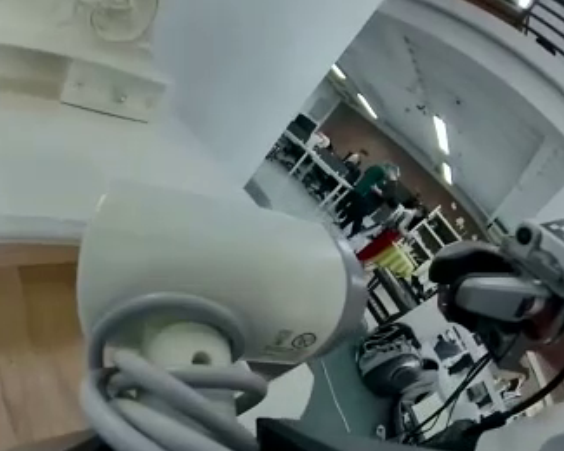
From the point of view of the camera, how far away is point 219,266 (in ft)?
0.34

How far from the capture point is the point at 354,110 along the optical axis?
5.87 metres

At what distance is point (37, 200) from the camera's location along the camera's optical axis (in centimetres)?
17.0

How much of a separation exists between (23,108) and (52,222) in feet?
0.84

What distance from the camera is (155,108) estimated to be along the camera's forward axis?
462mm

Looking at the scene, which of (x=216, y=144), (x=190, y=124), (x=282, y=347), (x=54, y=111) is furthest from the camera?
(x=216, y=144)

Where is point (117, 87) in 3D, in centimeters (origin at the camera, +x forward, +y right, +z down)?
(37.4, -24.3, -24.6)

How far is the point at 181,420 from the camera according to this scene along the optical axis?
0.225ft

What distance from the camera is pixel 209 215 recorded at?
108mm

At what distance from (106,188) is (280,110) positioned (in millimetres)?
746

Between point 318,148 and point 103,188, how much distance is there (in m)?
6.32

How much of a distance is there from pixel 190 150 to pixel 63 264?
31.7 centimetres

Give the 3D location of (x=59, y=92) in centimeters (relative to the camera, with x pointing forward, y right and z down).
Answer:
(32.6, -32.6, -24.8)

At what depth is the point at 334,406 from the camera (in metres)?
1.65

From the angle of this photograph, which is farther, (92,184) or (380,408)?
(380,408)

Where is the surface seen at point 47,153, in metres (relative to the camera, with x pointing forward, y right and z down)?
(0.224, -0.246, -0.102)

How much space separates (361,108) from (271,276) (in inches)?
254.36

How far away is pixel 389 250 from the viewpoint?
4813mm

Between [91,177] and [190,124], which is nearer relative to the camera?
[91,177]

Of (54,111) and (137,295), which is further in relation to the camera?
(54,111)

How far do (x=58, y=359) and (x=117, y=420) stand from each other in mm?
220

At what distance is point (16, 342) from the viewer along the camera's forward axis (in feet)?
0.50

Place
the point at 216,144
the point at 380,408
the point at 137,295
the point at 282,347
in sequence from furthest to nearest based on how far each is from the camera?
the point at 380,408, the point at 216,144, the point at 282,347, the point at 137,295
